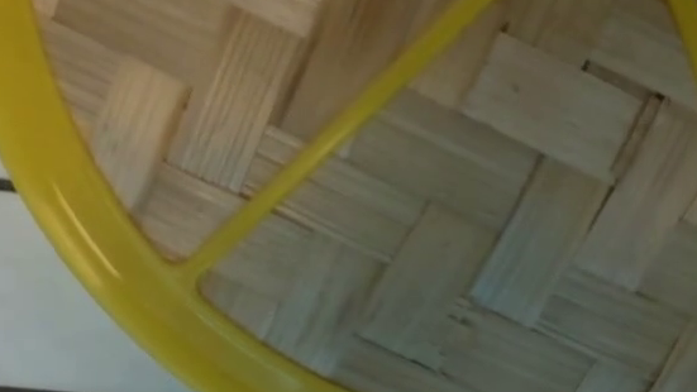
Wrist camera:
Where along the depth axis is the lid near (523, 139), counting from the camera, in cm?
19.2

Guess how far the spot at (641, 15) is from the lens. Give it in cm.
19.2

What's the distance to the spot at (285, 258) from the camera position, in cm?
19.5

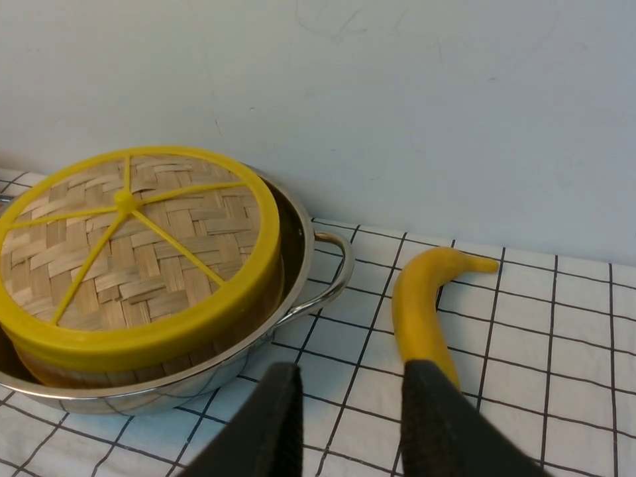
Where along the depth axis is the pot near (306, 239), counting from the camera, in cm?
48.1

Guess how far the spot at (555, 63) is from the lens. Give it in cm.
46.6

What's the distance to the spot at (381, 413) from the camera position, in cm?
44.1

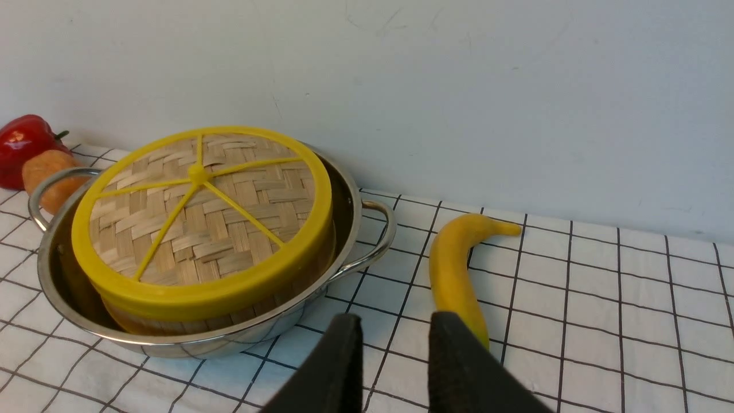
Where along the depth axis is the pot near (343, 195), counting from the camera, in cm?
50.9

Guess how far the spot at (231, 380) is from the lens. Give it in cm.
42.9

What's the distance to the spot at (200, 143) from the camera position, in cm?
51.0

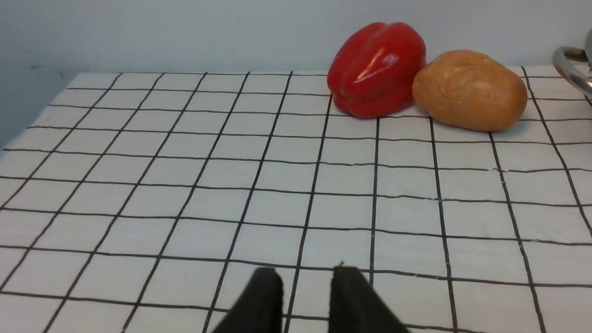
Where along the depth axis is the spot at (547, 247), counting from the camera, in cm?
34.3

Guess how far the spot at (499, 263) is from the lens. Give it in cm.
33.4

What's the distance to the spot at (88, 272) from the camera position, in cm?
34.7

